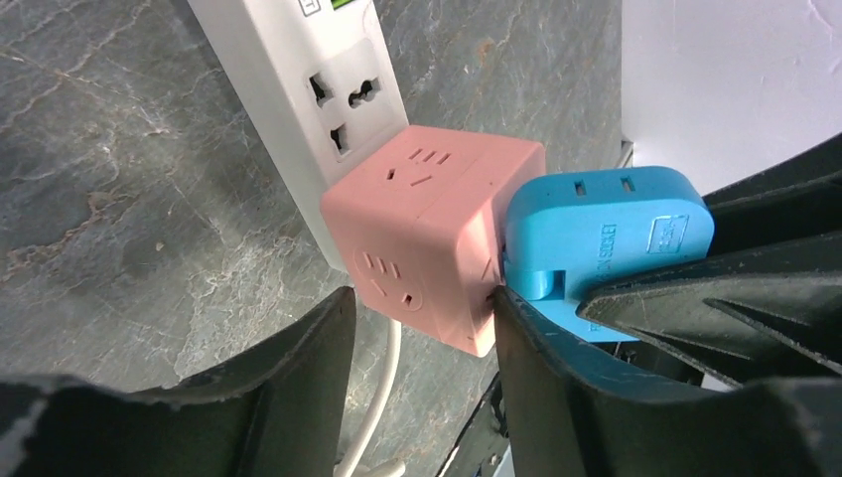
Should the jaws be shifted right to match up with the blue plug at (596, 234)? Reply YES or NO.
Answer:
YES
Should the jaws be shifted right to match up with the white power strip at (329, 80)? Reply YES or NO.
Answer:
NO
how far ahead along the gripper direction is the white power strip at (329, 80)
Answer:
5.4 cm
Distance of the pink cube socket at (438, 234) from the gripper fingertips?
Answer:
3.4 cm
